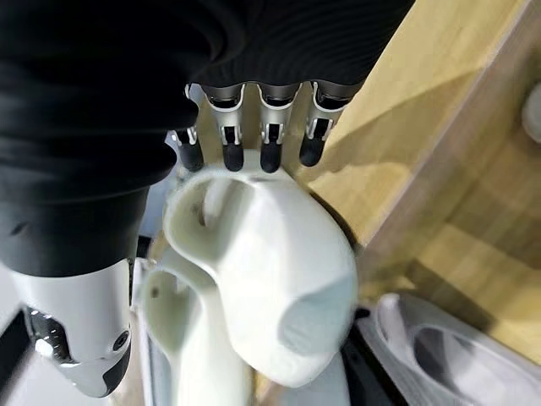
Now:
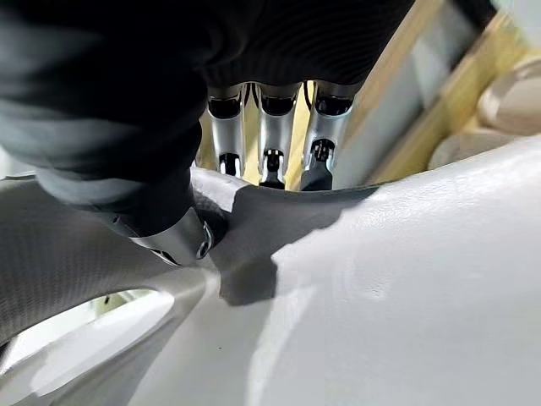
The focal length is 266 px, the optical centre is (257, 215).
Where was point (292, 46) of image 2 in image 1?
on the gripper
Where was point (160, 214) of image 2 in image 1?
on the gripper
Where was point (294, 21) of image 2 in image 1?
on the gripper
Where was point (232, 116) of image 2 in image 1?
moved
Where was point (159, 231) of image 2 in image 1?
on the gripper
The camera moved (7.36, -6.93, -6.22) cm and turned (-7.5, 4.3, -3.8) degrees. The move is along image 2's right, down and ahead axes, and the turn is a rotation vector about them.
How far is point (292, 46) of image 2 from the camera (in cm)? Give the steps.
Match in image 1: it moves with the camera, so can't triangulate
Estimated depth ≈ 6.7 cm
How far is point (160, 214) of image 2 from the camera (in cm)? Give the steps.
Match in image 1: it moves with the camera, so can't triangulate
Estimated depth ≈ 7.4 cm
